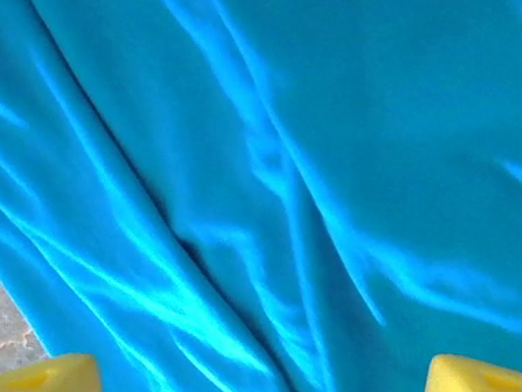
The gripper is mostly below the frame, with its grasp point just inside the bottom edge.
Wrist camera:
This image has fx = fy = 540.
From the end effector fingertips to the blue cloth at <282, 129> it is 59 mm.
